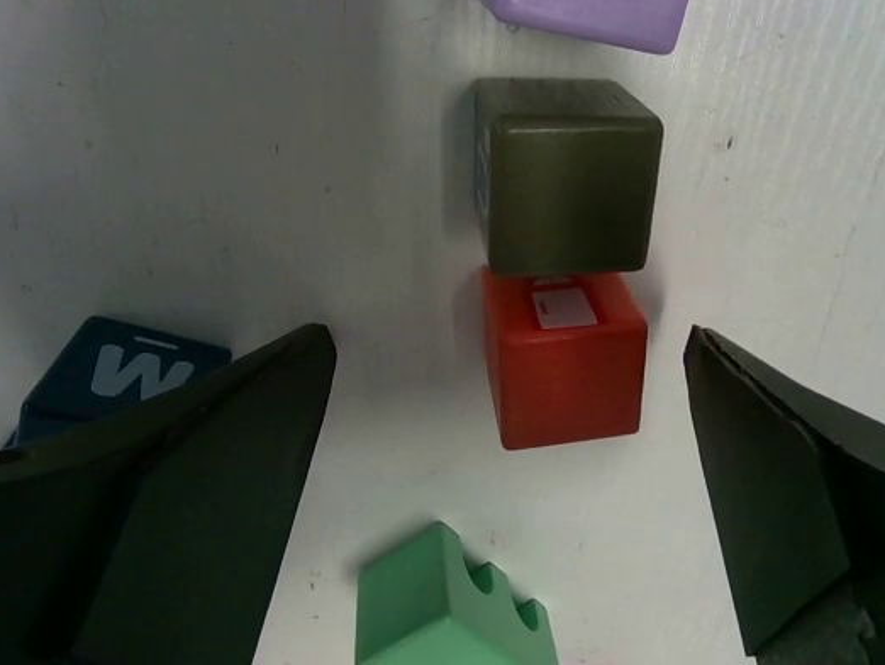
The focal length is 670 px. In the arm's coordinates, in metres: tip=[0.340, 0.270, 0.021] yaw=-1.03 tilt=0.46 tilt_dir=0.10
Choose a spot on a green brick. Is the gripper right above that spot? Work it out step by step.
Green brick: pixel (428, 613)
Going straight down, the gripper lands at: (508, 341)
Gap right in the picture ≈ -0.023 m
Gap up in the picture ≈ -0.069 m
Picture right, in the arm's axes = (cos(yaw), sin(yaw)) = (cos(-1.03), sin(-1.03)) = (0.515, -0.857)
Picture up, in the arm's axes = (-sin(yaw), cos(yaw)) = (0.857, 0.515)
Move = gap right · picture right + gap up · picture up = -0.023 · (0.515, -0.857) + (-0.069) · (0.857, 0.515) = (-0.071, -0.016) m
Goal = tip + move = (0.340, 0.270) + (-0.071, -0.016) = (0.269, 0.254) m
Distance to move = √((-0.071)² + (-0.016)²) = 0.073 m
Lined up (within 0.02 m)? 0.073 ≥ 0.02, so no
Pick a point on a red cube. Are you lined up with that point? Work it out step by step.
Red cube: pixel (567, 338)
Going straight down, the gripper lands at: (508, 341)
Gap right in the picture ≈ 0.009 m
Gap up in the picture ≈ 0.012 m
Picture right, in the arm's axes = (cos(yaw), sin(yaw)) = (cos(-1.03), sin(-1.03)) = (0.515, -0.857)
Picture up, in the arm's axes = (-sin(yaw), cos(yaw)) = (0.857, 0.515)
Move = gap right · picture right + gap up · picture up = 0.009 · (0.515, -0.857) + 0.012 · (0.857, 0.515) = (0.015, -0.002) m
Goal = tip + move = (0.340, 0.270) + (0.015, -0.002) = (0.355, 0.268) m
Distance to move = √(0.015² + (-0.002)²) = 0.015 m
Lined up (within 0.02 m)? 0.015 < 0.02, so yes
